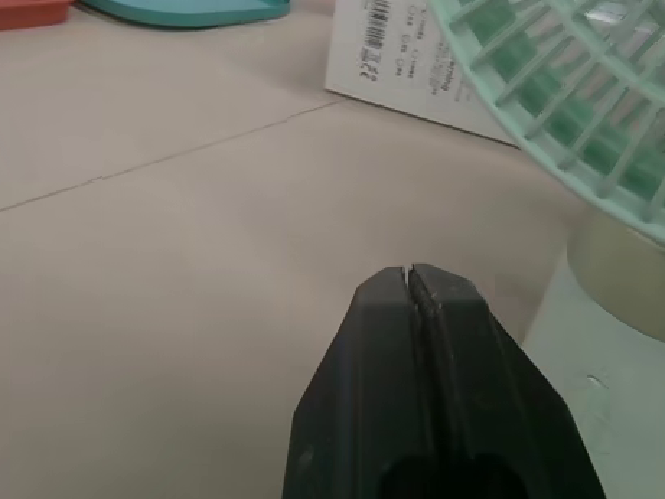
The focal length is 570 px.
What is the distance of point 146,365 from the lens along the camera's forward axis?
177 millimetres

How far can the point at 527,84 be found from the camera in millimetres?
96

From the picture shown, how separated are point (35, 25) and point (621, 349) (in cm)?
41.3

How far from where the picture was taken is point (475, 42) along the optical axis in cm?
9.6

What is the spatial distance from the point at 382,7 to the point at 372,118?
0.064 m

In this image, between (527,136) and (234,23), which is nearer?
(527,136)

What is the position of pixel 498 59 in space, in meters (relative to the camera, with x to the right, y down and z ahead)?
(0.029, -0.033, 0.097)

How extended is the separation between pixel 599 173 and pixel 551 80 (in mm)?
19

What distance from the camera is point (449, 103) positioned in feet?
1.118

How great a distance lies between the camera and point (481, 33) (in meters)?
0.097

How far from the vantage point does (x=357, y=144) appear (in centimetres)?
31.7

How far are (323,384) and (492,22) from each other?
0.231ft

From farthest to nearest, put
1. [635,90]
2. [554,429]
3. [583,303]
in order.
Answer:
[583,303], [635,90], [554,429]

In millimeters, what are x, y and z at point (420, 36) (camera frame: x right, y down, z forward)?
(52, -125, 329)

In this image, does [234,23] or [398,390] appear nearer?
[398,390]

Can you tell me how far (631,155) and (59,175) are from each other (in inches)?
9.45

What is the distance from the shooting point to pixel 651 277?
0.114 m

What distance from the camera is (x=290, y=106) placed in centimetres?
34.5

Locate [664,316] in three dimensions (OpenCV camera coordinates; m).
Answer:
(0.071, 0.014, 0.115)

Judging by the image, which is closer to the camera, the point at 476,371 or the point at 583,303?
the point at 476,371

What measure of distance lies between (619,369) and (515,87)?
0.071 m

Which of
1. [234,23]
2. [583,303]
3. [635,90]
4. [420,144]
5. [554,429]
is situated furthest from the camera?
[234,23]

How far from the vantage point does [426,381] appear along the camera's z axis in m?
0.066
